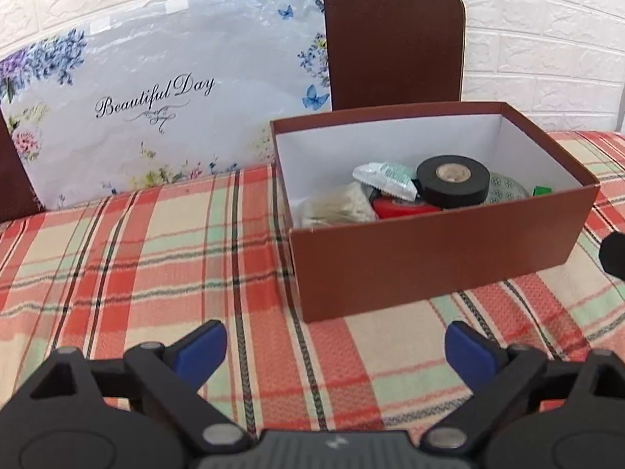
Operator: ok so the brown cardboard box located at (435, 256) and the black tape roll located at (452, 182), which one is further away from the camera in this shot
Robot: black tape roll
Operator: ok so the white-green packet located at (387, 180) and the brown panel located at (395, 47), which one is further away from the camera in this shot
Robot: brown panel
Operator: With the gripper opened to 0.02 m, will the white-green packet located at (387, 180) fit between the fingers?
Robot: No.
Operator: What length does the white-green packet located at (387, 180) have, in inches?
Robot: 2.6
